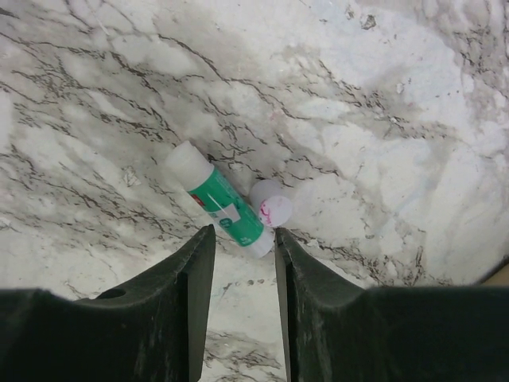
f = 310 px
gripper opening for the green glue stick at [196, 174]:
1.9 cm
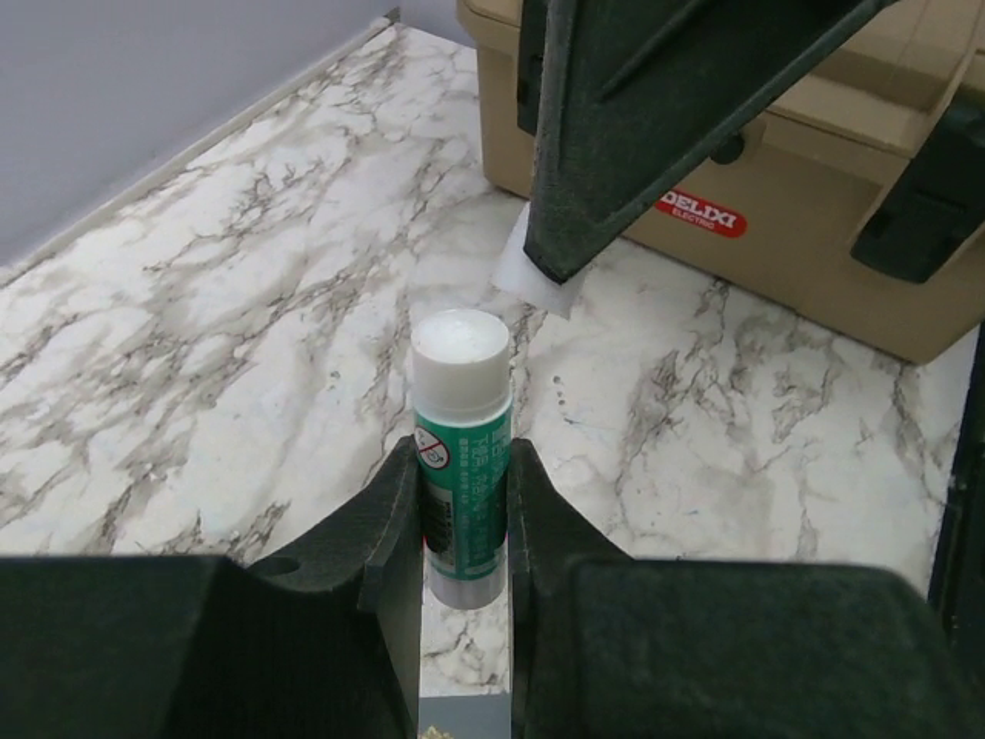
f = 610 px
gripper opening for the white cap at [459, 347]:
1.7 cm
